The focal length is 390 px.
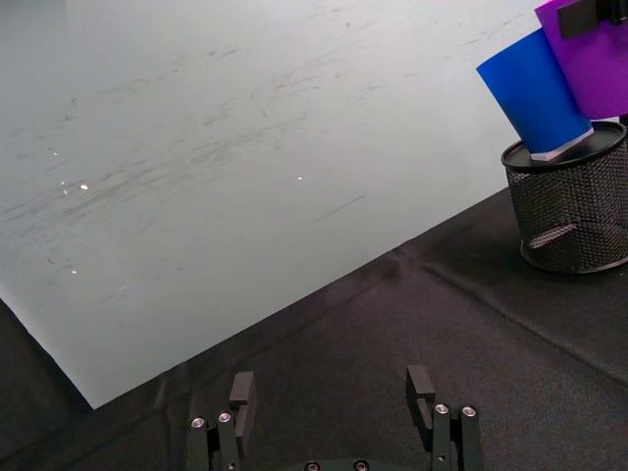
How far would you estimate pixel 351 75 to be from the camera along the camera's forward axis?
26.91 inches

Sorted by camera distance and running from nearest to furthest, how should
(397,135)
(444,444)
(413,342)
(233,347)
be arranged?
(444,444) → (413,342) → (233,347) → (397,135)

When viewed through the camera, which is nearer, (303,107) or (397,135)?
(303,107)

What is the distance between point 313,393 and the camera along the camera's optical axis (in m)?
0.314

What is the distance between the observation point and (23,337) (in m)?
0.568

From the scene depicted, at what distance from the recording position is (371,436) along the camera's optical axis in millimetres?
261

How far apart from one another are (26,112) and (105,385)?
0.478 m

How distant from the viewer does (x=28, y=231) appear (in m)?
0.588

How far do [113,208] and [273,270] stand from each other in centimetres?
29.7

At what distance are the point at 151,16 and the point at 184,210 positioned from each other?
0.972 ft

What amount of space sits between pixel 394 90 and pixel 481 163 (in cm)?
26.8

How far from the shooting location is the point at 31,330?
62.8 centimetres

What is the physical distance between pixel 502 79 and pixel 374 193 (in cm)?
49.5

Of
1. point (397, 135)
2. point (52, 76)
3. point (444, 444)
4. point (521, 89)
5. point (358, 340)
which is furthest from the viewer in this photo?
point (397, 135)

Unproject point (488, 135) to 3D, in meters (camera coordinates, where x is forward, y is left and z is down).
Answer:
(0.820, -0.367, -0.201)

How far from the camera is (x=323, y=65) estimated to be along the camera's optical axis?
2.172 feet

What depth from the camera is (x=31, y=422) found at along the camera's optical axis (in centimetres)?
55.7

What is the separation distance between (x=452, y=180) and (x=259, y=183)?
41.5 cm

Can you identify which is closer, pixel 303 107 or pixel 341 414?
pixel 341 414

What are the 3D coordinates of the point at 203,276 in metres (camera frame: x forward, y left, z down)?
(0.703, 0.204, 0.084)

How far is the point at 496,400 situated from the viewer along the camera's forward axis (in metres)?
0.249

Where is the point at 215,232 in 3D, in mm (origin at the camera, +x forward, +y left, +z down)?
(685, 178, 4)

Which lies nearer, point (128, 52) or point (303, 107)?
point (128, 52)
